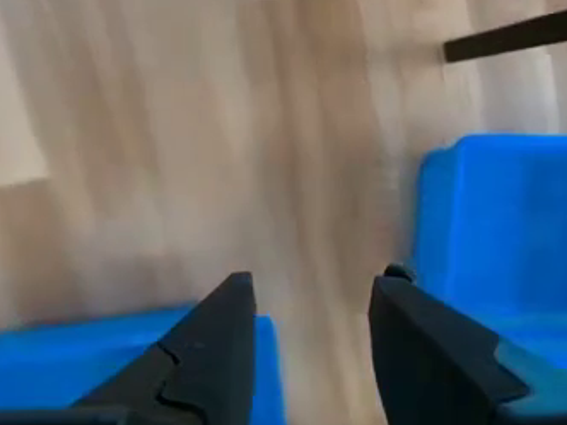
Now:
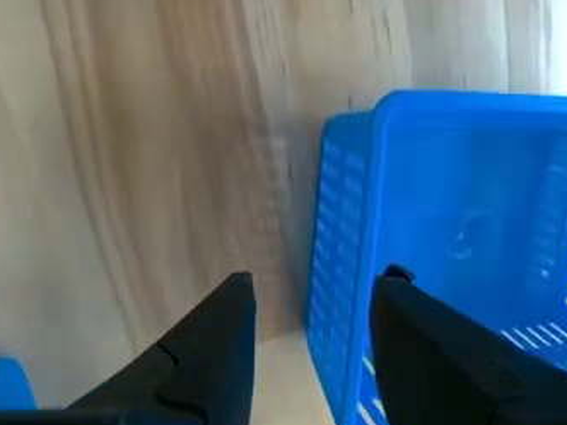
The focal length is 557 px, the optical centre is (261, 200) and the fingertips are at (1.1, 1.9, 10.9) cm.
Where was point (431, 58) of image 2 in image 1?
[501, 113]
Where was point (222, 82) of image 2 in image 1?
[357, 131]
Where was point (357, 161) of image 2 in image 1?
[443, 183]
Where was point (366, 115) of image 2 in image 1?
[448, 151]
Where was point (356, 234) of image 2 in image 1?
[445, 235]
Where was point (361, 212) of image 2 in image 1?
[448, 219]
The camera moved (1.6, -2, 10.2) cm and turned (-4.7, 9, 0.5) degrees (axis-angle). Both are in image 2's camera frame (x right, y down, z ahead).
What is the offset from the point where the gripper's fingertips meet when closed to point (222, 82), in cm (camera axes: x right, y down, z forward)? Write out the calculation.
Same point in image 1: (357, 131)
Lens distortion: small
Corrected for the turn = (357, 131) rotated by (4.7, -9, -0.5) degrees = (268, 85)
Parallax in x = 268 - 222 = 46 px
Pixels from centre = 268 - 261 = 7 px
Depth = (focal length × move right - pixels from centre × move ahead) / parallax = (557 × 1.6 - 7 × 10.2) / 46 = (891.2 - 71.4) / 46 = 819.8 / 46 = 17.8 cm
Right of the camera = (x - centre x) × depth / focal length = (222 - 261) × 17.8 / 557 = -1.2 cm
Down from the camera = (y - centre y) × depth / focal length = (82 - 200) × 17.8 / 557 = -3.8 cm
From the fingertips = (right, down, depth) - fingertips = (-1.2, -3.8, 17.8) - (1.1, 1.9, 10.9) = (-2.3, -5.7, 6.9) cm
Between the fingers? no
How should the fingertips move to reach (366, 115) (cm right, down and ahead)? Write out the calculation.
Same point in image 1: (448, 151)
Lens distortion: small, but the shift is too small to rely on once the turn is undone
Depth by eye ≈ 15.4 cm
Right of the camera = (x - centre x) × depth / focal length = (366 - 261) × 15.4 / 557 = 2.9 cm
Down from the camera = (y - centre y) × depth / focal length = (115 - 200) × 15.4 / 557 = -2.4 cm
From the fingertips = (right, down, depth) - fingertips = (2.9, -2.4, 15.4) - (1.1, 1.9, 10.9) = (1.8, -4.3, 4.5) cm
Between the fingers? no
